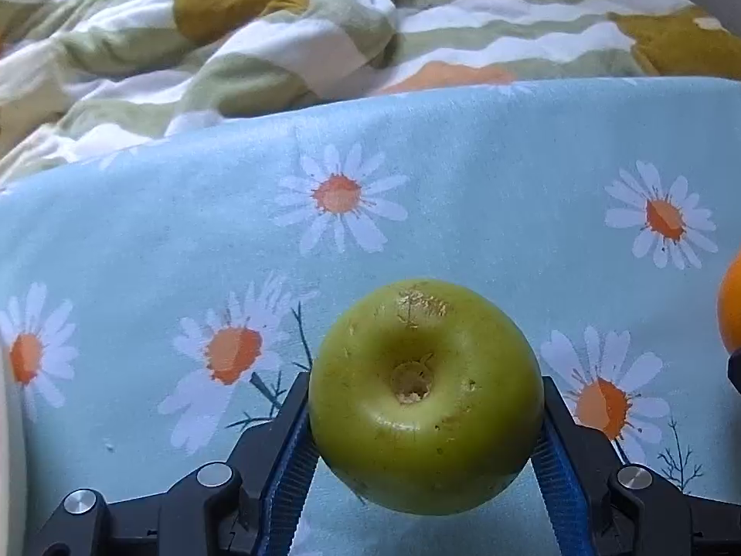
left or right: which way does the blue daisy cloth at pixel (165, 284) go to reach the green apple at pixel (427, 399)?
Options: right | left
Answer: right
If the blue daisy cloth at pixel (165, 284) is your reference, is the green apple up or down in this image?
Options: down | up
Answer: down
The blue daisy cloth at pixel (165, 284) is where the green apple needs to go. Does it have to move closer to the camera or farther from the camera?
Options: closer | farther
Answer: farther
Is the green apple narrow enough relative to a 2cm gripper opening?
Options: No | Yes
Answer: No
